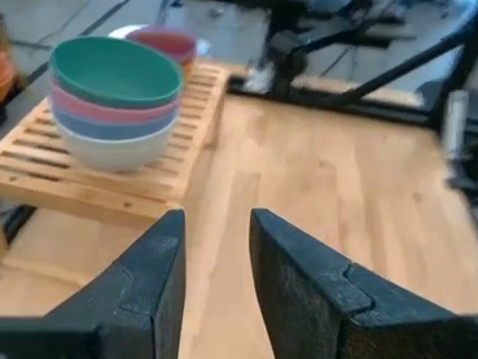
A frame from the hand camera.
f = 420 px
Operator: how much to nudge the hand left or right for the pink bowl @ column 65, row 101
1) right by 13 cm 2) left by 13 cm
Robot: 2
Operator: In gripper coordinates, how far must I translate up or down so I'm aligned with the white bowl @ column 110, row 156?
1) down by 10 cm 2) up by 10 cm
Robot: 1
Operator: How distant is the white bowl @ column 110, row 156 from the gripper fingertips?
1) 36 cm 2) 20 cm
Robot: 1
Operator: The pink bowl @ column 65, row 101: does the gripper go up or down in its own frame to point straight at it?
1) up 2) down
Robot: 2
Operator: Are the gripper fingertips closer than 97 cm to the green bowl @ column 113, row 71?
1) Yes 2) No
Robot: 1
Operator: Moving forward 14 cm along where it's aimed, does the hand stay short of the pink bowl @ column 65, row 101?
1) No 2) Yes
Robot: 2
